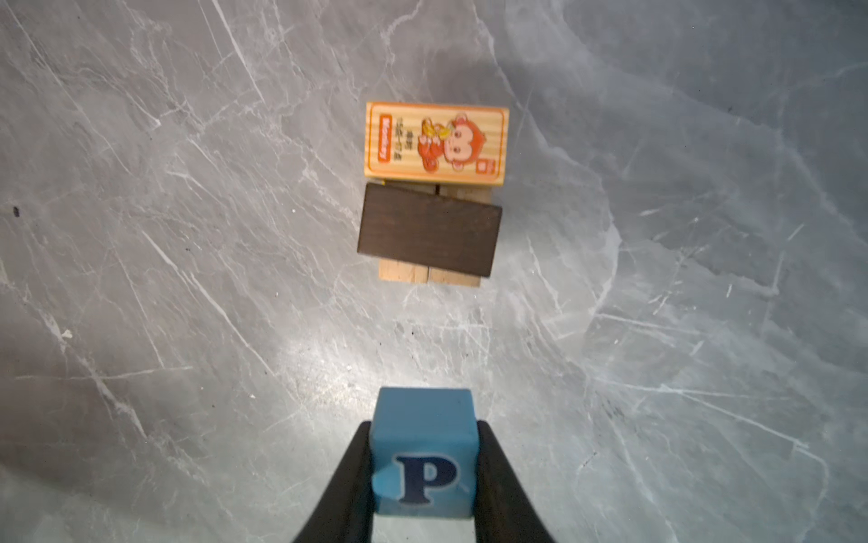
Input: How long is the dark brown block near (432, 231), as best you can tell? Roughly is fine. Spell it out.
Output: Fifty-eight millimetres
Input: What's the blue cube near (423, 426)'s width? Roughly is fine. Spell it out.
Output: Twenty-seven millimetres
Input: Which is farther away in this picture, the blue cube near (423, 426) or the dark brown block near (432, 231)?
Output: The dark brown block
